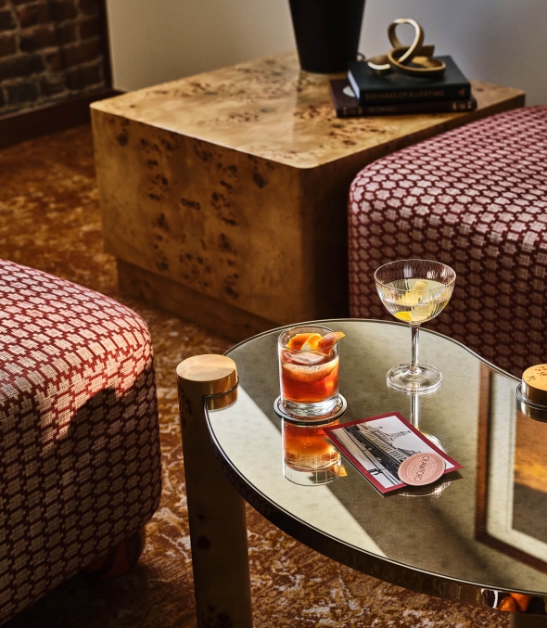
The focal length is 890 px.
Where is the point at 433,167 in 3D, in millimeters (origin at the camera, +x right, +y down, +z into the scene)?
(284, -260, 1586)

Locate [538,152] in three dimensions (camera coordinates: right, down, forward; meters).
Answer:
(0.48, -0.30, 1.63)

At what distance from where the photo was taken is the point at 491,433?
916mm

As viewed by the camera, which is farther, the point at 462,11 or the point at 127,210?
the point at 462,11

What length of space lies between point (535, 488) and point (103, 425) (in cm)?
53

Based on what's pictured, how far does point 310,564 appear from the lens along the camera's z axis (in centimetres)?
126

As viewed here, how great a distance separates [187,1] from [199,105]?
122cm

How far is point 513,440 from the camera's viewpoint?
0.90m

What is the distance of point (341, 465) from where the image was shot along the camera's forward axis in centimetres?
88

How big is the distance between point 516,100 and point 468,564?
1.49 metres

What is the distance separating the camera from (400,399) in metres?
0.99

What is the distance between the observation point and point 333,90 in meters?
2.01

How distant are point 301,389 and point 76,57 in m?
2.74

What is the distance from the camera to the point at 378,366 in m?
1.04

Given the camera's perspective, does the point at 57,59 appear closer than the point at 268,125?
No

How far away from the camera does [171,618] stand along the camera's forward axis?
3.83ft

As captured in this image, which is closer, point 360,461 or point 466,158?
point 360,461

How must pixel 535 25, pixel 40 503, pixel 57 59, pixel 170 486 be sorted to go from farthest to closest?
pixel 57 59 → pixel 535 25 → pixel 170 486 → pixel 40 503

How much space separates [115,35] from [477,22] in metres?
1.55

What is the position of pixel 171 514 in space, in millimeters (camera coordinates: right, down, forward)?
(-157, 307, 1370)

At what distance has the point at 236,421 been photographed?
3.13 feet

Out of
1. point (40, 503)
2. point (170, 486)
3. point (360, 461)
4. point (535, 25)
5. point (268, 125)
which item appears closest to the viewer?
point (360, 461)

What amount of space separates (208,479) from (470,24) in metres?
1.72
